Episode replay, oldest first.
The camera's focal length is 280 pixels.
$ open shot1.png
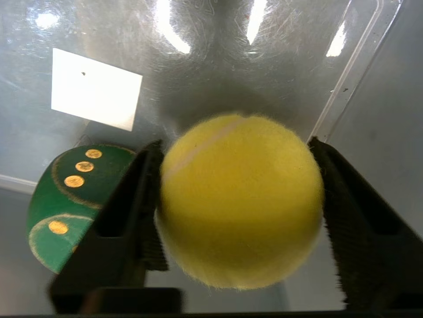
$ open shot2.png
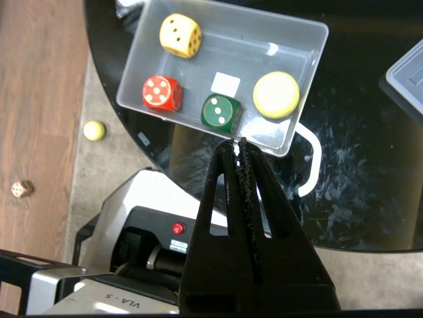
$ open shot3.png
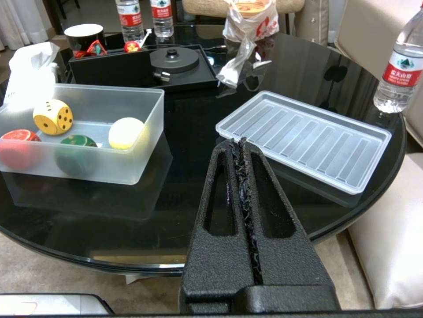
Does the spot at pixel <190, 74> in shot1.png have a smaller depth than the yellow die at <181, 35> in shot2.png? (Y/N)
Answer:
Y
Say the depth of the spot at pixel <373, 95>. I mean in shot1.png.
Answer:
12.2 centimetres
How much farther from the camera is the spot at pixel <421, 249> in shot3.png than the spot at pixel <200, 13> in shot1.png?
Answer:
55.5 centimetres
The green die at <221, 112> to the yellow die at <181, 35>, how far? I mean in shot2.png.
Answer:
13.1 centimetres
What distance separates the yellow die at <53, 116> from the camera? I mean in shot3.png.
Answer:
49.4 centimetres
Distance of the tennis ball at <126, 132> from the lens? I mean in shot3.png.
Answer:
44.0 centimetres
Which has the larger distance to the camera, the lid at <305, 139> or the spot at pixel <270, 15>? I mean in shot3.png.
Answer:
The spot at pixel <270, 15>
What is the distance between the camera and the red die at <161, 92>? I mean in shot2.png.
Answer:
43.0 centimetres
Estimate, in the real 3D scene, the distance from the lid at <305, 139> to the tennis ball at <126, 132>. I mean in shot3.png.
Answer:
30.8 centimetres
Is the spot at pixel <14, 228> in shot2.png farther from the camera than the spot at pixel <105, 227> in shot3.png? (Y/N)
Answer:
Y
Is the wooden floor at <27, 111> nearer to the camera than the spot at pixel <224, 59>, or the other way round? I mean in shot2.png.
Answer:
The spot at pixel <224, 59>
